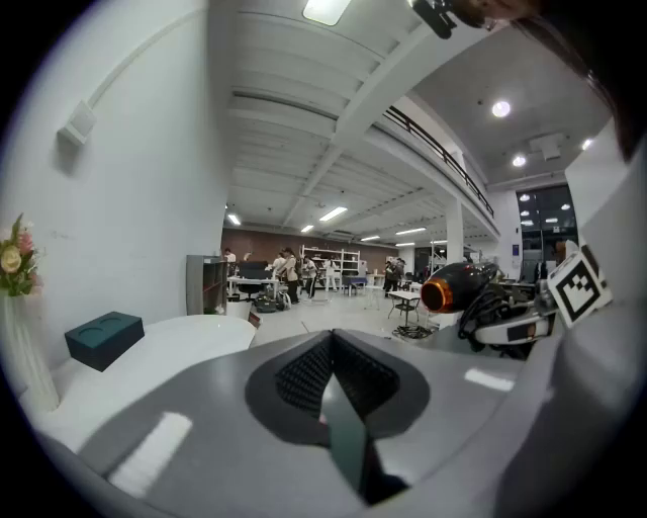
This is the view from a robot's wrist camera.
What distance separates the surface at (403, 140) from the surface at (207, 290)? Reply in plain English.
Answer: Roughly 273.7 cm.
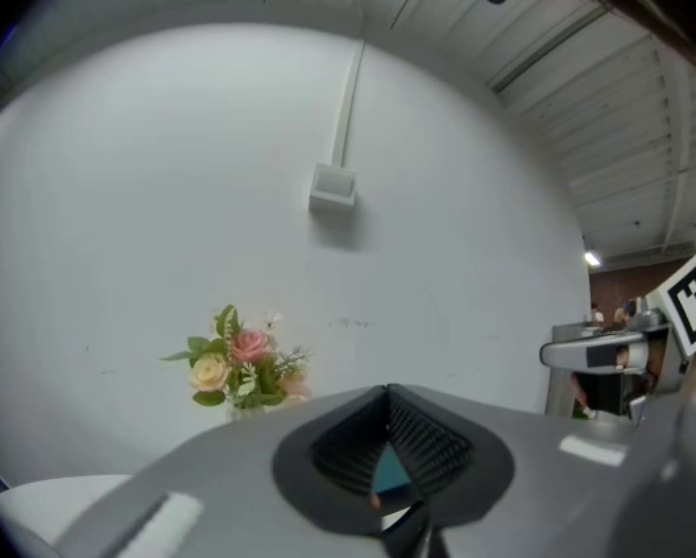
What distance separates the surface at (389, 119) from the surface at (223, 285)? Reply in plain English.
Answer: Roughly 59.6 cm.
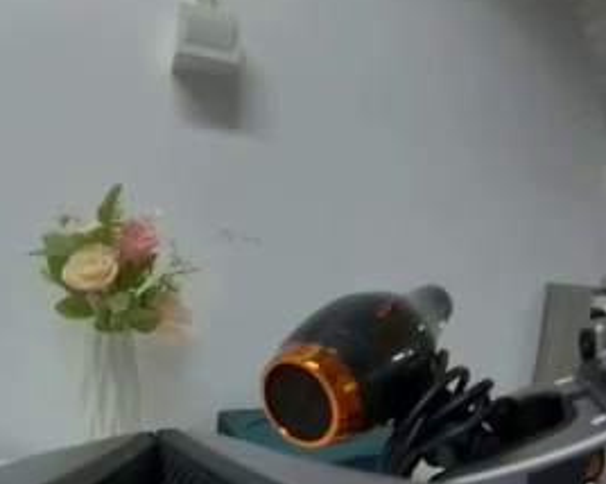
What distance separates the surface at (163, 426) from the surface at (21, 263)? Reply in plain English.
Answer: Roughly 29.1 cm.
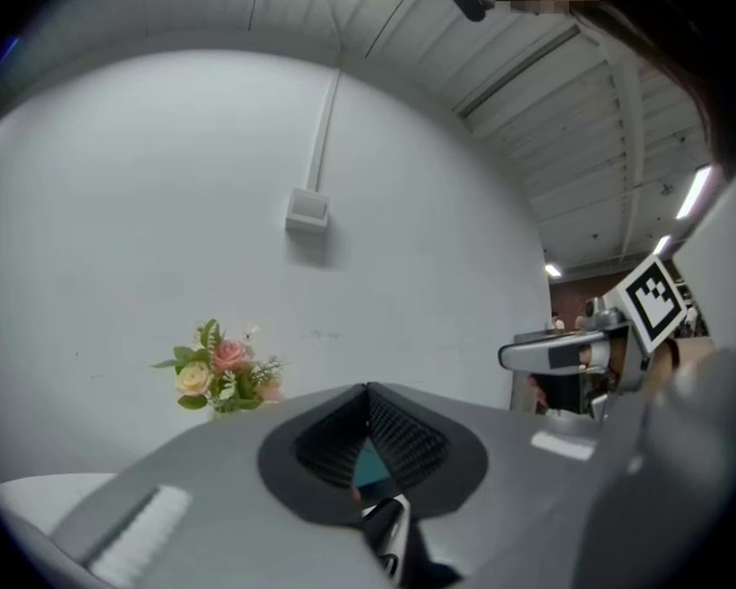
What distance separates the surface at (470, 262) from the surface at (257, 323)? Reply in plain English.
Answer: Roughly 70.6 cm.
